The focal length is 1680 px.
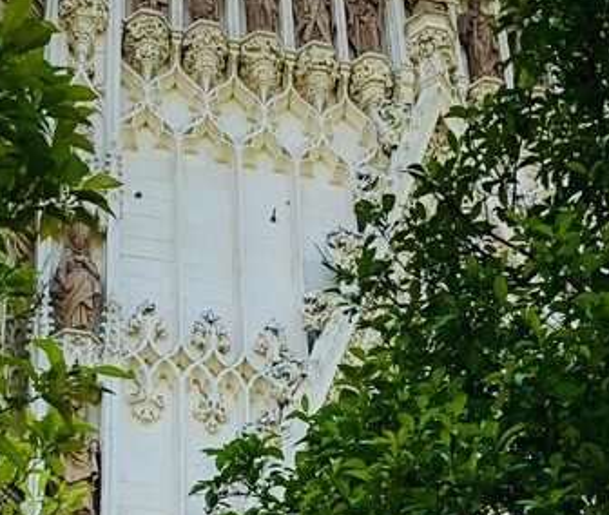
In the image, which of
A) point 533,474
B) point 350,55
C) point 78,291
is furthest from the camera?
point 350,55

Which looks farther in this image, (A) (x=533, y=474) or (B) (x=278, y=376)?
(B) (x=278, y=376)

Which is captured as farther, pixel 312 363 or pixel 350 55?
pixel 350 55

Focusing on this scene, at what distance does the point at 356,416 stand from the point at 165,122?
9.22 meters

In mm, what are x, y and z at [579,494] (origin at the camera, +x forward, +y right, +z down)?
(5690, 939, 807)

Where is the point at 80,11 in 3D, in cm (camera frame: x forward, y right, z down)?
(1628, -210, -230)

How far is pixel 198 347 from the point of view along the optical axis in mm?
14481

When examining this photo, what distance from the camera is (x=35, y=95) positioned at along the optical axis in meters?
4.73

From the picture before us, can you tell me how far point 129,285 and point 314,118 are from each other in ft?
9.37

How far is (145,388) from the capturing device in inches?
554

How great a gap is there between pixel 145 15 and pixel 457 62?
3.15 meters

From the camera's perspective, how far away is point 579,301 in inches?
242

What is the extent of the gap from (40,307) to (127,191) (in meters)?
2.09

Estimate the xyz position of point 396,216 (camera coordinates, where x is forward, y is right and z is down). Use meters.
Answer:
(16.23, 0.88, -0.39)

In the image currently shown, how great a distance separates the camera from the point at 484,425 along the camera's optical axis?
621 centimetres

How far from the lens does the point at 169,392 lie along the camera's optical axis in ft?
46.6

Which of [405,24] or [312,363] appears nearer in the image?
[312,363]

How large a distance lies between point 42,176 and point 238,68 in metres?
12.1

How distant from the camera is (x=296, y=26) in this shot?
1720cm

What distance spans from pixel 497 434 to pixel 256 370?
27.8 ft

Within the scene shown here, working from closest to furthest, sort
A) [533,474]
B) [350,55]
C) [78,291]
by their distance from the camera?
1. [533,474]
2. [78,291]
3. [350,55]

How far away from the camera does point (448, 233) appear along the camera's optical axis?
7.68 m

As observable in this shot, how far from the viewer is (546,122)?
25.1ft
